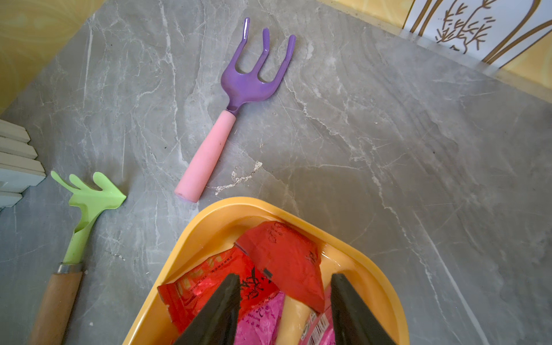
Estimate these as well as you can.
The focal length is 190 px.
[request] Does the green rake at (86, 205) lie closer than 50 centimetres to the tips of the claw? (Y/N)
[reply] Y
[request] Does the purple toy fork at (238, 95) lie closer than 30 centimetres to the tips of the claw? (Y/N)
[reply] Y
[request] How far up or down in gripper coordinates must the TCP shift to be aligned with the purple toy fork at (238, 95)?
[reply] 6.2 centimetres up
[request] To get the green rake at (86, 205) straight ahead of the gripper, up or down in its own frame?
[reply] down
